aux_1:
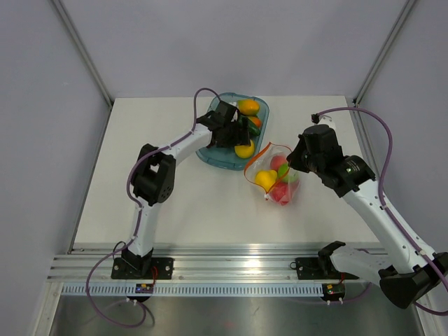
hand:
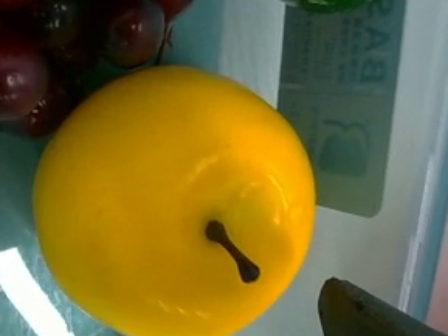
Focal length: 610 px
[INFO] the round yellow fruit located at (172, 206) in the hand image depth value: 147 mm
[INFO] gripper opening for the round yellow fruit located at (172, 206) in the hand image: 75 mm
